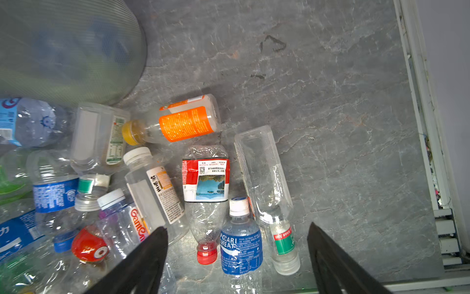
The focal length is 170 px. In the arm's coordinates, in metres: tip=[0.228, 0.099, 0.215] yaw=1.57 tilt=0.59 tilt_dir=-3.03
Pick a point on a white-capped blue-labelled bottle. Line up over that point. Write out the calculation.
White-capped blue-labelled bottle: at (240, 234)
Going straight down, the gripper lands at: (243, 185)
Error right in the picture ≈ -0.004 m
Error up in the picture ≈ -0.055 m
Picture right, in the arm's axes = (cos(yaw), sin(yaw)) = (cos(1.57), sin(1.57)) = (0.001, 1.000)
Picture up, in the arm's axes = (-sin(yaw), cos(yaw)) = (-1.000, 0.001)
Move = error right × picture right + error up × picture up = -0.004 × (0.001, 1.000) + (-0.055) × (-1.000, 0.001) = (0.055, -0.004) m
Target = tip + move = (0.228, 0.099) + (0.055, -0.004) = (0.283, 0.095) m
Length of the move = √(0.055² + (-0.004)²) = 0.055 m
Lined up before the move (within 0.02 m)? 0.055 ≥ 0.02, so no
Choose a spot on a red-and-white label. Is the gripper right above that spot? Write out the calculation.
Red-and-white label: at (206, 174)
Going straight down, the gripper lands at: (243, 185)
Error right in the picture ≈ -0.059 m
Error up in the picture ≈ 0.022 m
Picture right, in the arm's axes = (cos(yaw), sin(yaw)) = (cos(1.57), sin(1.57)) = (0.001, 1.000)
Picture up, in the arm's axes = (-sin(yaw), cos(yaw)) = (-1.000, 0.001)
Move = error right × picture right + error up × picture up = -0.059 × (0.001, 1.000) + 0.022 × (-1.000, 0.001) = (-0.022, -0.059) m
Target = tip + move = (0.228, 0.099) + (-0.022, -0.059) = (0.206, 0.040) m
Length of the move = √((-0.022)² + (-0.059)²) = 0.063 m
Lined up (within 0.02 m)? 0.063 ≥ 0.02, so no
